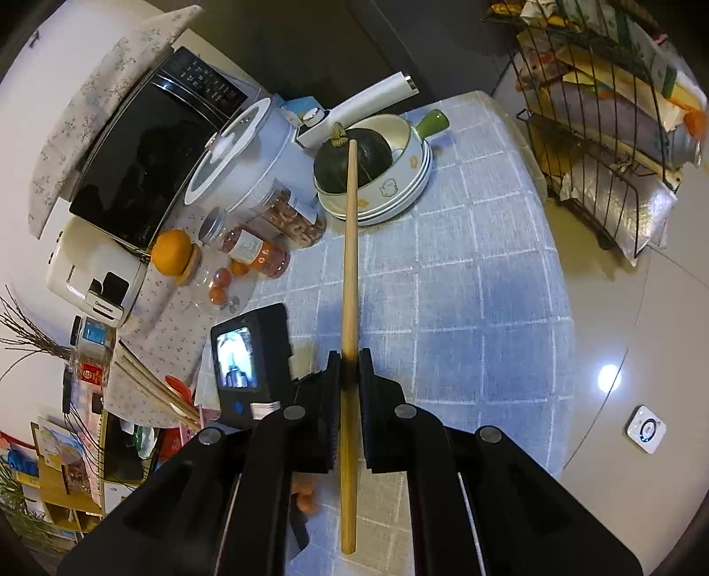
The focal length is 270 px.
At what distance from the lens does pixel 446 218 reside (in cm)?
29.9

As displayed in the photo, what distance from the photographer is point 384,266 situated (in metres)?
0.327

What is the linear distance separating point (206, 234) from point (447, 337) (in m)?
0.333

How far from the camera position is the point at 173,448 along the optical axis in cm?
81.6

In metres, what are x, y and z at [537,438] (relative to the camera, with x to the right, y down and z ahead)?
(0.161, 0.124, 0.167)

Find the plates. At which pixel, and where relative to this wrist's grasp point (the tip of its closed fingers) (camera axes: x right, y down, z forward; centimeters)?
[399, 204], offset (5.8, -14.2, 18.1)

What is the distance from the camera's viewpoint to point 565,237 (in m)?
0.412

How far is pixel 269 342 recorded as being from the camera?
0.169m

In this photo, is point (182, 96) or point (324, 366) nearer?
point (324, 366)

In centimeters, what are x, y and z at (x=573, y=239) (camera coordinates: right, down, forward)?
(44.5, -10.6, 40.1)

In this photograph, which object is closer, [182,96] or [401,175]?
[401,175]

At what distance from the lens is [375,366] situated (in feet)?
0.946

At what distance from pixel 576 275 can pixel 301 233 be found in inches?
19.88

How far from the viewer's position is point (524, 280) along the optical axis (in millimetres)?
224

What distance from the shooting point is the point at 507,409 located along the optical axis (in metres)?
0.195

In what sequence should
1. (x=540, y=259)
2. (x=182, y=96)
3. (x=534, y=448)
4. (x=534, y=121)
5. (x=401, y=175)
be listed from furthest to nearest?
(x=182, y=96), (x=534, y=121), (x=401, y=175), (x=540, y=259), (x=534, y=448)

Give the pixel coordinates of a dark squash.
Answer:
(368, 164)

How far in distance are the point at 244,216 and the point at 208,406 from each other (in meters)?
0.358

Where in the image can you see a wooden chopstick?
(350, 248)

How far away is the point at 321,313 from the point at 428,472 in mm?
314
